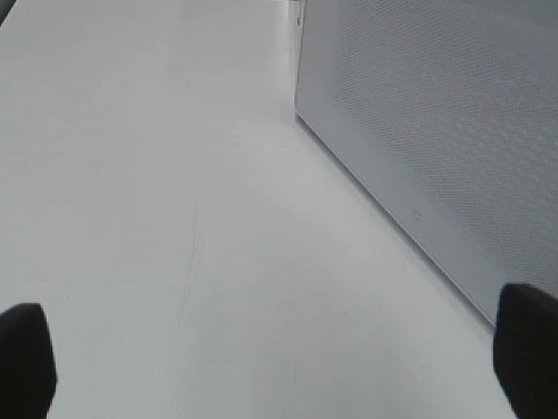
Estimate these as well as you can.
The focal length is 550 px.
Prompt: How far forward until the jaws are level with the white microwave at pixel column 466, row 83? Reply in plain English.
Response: About 23.5 centimetres along the axis.

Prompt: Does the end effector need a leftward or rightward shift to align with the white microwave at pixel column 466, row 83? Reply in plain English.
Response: Right, no doubt.

